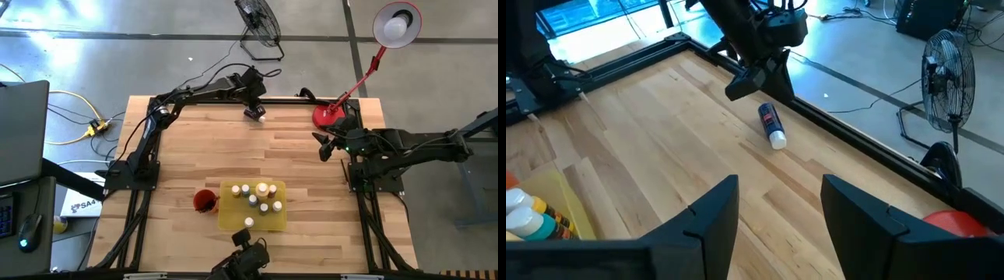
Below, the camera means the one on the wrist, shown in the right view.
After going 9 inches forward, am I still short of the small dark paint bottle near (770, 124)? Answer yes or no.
Yes.

